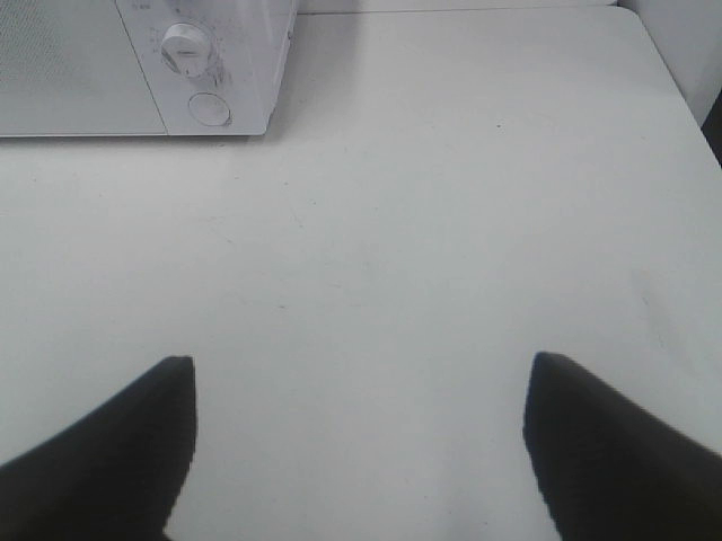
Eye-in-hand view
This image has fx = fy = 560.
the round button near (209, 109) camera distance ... 50.2 cm
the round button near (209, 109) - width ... 3.5 cm
